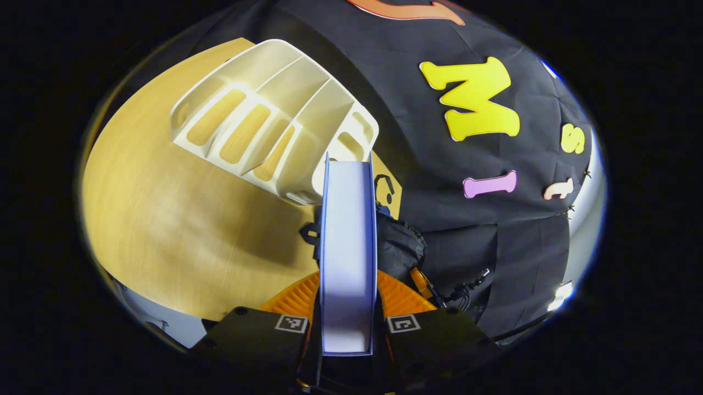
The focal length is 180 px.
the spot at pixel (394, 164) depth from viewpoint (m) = 0.75
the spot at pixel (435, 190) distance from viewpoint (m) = 0.83
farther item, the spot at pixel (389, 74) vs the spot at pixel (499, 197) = spot at pixel (499, 197)
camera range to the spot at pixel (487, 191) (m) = 0.63
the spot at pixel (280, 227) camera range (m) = 0.37
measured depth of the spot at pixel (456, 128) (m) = 0.46
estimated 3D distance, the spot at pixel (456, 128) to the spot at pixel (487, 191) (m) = 0.40
